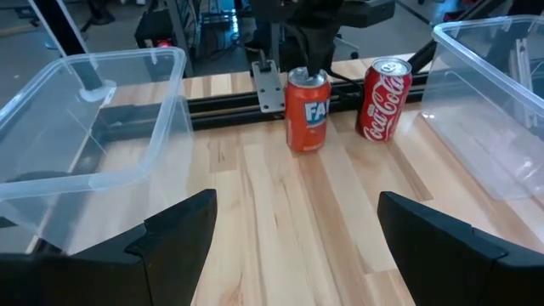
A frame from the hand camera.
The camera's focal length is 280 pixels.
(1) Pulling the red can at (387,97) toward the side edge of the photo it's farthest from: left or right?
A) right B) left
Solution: B
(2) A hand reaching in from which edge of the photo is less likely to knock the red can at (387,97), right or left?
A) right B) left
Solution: B
